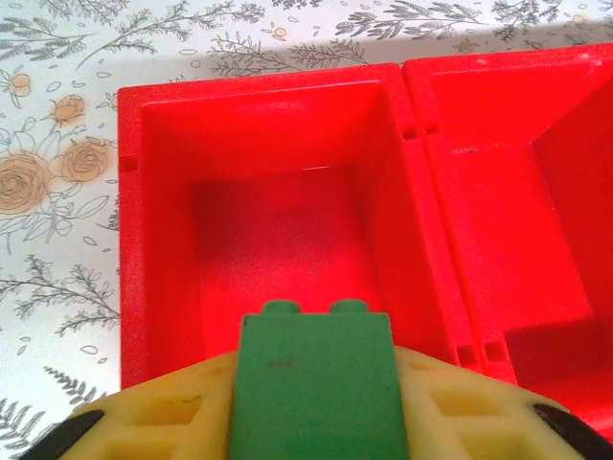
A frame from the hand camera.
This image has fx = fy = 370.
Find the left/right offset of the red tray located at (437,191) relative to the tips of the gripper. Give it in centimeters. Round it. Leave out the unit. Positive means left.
-5
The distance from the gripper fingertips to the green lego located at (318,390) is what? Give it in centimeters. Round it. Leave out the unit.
2
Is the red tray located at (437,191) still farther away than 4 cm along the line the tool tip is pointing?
yes
